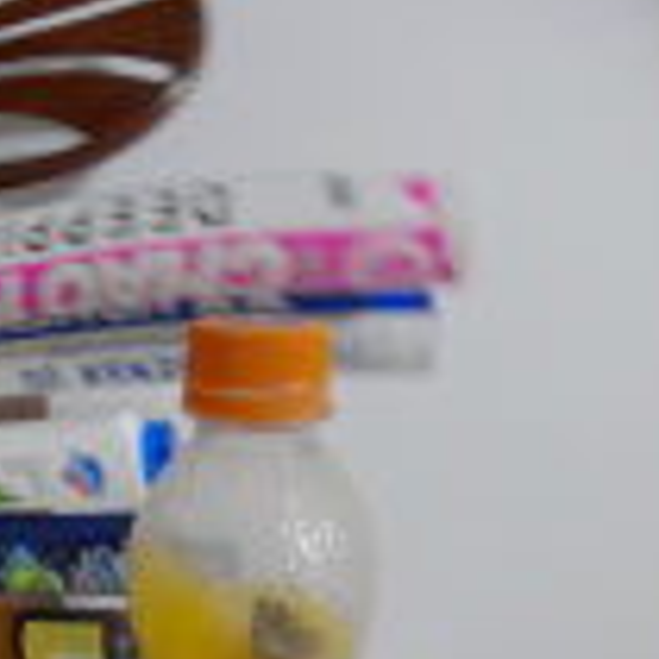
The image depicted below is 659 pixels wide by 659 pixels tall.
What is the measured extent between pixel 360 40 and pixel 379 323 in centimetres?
58.7

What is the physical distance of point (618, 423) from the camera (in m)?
0.677

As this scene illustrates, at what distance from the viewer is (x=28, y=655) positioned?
0.403m

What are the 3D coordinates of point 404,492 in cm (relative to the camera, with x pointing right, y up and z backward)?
(9.5, -19.4, -64.3)

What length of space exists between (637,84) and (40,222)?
959 millimetres

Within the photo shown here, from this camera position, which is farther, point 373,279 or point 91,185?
point 91,185

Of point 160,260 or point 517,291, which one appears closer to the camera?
point 160,260

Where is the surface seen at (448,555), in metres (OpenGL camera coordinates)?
(0.156, -0.273, -0.635)

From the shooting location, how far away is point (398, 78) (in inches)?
29.07

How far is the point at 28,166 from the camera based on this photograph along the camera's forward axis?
0.541 meters

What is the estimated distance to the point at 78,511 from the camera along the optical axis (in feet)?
1.321

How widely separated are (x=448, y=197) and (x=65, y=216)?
0.657 ft

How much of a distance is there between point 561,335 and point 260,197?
53.9cm

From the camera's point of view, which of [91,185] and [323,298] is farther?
[91,185]

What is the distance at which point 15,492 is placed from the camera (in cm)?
35.8

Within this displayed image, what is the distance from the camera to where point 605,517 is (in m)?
0.658

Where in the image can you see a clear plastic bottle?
[247, 586]

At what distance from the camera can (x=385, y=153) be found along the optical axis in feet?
2.332
